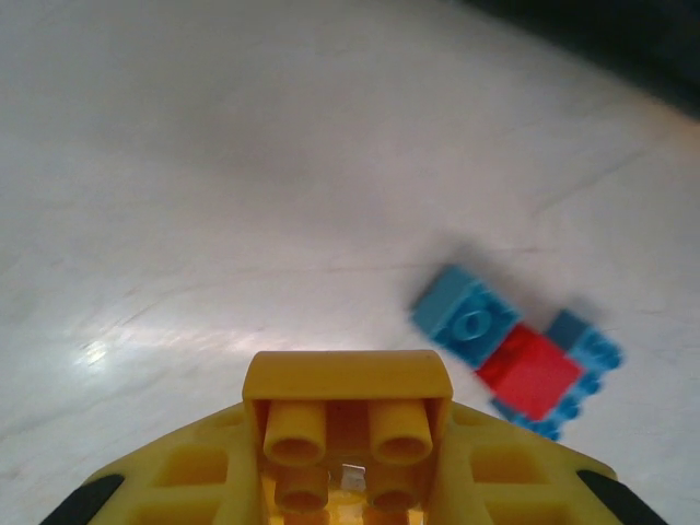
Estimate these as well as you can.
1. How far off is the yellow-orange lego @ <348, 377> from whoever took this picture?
70 millimeters
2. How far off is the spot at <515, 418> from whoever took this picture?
210 millimeters
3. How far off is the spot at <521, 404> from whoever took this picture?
188 millimeters
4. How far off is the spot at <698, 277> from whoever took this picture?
240 millimeters
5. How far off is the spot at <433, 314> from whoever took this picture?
177 millimeters
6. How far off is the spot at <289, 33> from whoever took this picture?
141 millimeters
